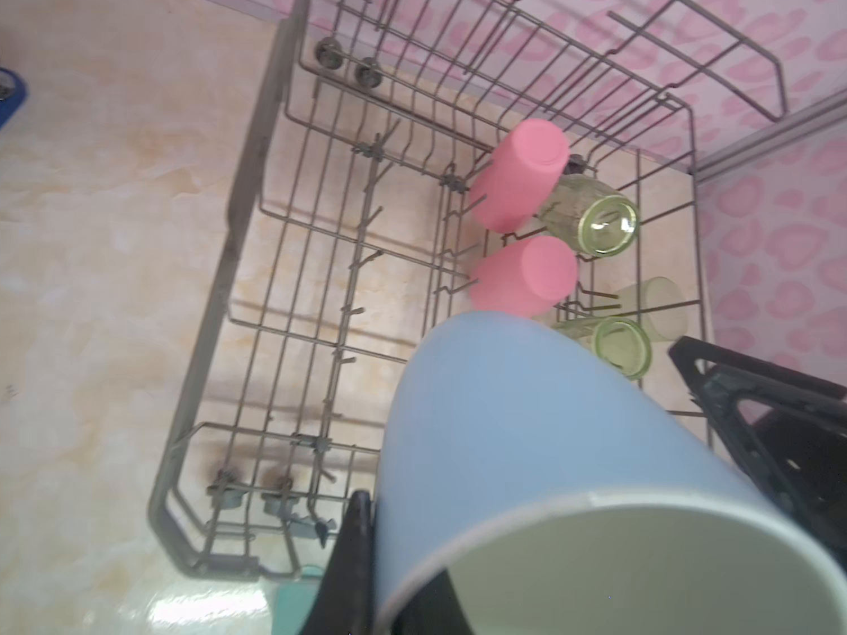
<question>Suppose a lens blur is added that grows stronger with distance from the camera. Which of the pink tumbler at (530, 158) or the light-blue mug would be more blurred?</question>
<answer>The pink tumbler.</answer>
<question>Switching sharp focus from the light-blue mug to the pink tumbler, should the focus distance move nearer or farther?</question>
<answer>Farther.</answer>
